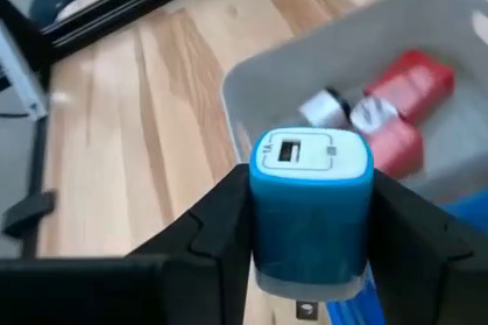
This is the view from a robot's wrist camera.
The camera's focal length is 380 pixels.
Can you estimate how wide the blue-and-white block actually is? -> About 2.6 centimeters.
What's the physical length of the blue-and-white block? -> About 4.2 centimeters.
